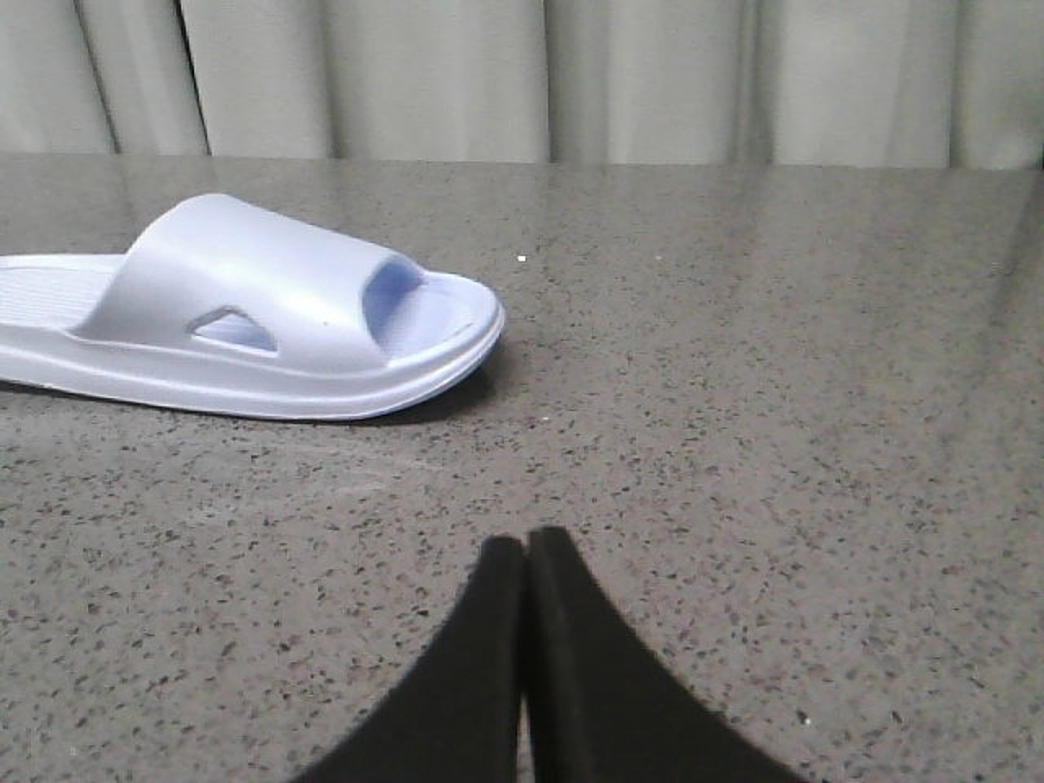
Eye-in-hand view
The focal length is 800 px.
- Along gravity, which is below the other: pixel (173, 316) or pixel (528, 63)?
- Pixel (173, 316).
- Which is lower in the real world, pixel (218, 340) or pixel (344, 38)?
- Pixel (218, 340).
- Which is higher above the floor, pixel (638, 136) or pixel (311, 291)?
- Pixel (311, 291).
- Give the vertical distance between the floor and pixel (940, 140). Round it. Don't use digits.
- Two centimetres.
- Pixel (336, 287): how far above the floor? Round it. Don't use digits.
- Four centimetres.
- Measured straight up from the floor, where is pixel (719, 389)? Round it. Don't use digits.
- Zero centimetres.
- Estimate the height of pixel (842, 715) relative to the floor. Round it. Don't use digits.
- Zero centimetres.
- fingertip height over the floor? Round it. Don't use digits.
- Seven centimetres.
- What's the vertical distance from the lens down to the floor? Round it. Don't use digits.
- Fifteen centimetres.
